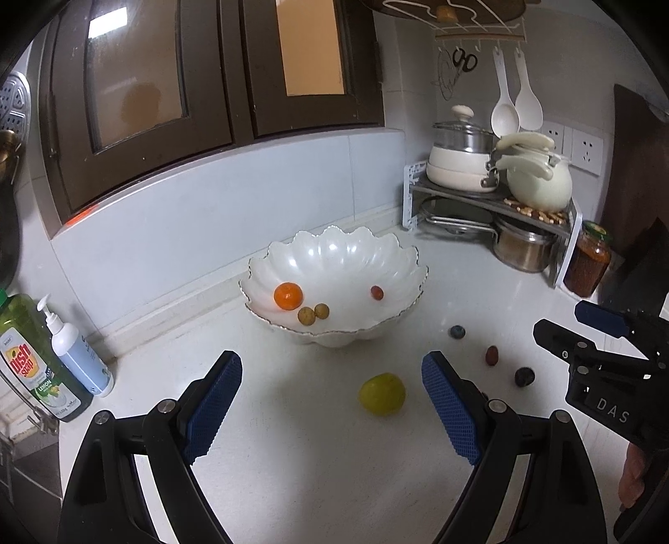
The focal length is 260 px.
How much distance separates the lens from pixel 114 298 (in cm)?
32.5

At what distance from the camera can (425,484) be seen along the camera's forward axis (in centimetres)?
18.5

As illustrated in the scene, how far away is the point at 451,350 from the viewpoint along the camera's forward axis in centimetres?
32.0

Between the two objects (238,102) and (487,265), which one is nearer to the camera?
(238,102)

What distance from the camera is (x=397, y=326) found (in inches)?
14.63

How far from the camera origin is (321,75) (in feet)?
1.45

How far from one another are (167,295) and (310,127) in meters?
0.45

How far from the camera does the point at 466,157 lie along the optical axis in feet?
1.41

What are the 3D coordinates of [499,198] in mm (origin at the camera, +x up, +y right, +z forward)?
(180, 351, 434)

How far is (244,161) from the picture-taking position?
378 mm

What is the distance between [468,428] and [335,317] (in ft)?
1.07

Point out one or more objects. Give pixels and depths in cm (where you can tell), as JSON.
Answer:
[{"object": "yellow-green plum", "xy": [381, 393], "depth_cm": 24.2}, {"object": "pump bottle", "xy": [80, 356]}, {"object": "dish soap bottle", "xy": [29, 356]}, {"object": "white scalloped bowl", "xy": [397, 251], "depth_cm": 43.9}, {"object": "small red fruit", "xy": [376, 292], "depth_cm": 40.8}]

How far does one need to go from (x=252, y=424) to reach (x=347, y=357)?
0.501 feet

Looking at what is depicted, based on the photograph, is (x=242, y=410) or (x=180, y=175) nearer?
(x=242, y=410)

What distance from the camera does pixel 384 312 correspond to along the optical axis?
0.38 m

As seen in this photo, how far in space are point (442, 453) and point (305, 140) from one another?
0.53 metres

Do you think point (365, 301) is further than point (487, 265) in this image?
No

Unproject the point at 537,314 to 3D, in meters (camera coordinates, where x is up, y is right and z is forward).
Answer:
(-0.053, 0.361, 0.343)
